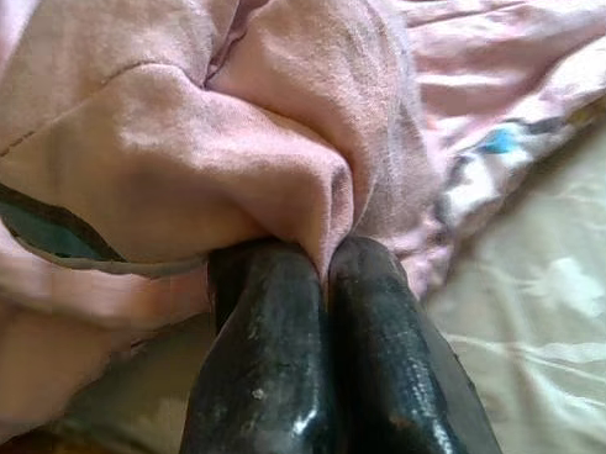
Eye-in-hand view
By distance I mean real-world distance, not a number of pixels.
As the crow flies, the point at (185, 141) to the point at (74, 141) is 19 mm.
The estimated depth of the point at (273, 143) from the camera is 85 mm.
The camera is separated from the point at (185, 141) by 81 mm.
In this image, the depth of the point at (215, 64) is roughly 95 mm.
